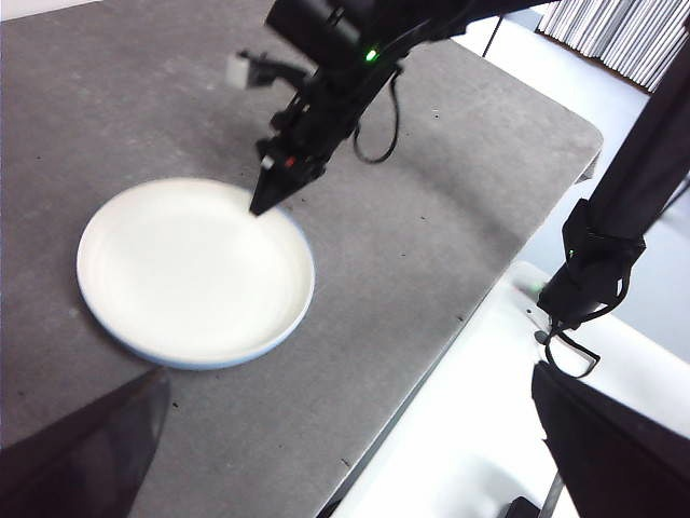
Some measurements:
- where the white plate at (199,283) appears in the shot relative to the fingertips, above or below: above
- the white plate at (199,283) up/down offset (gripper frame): down: 12.8 cm
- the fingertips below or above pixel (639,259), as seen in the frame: below
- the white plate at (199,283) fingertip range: 41.1 cm
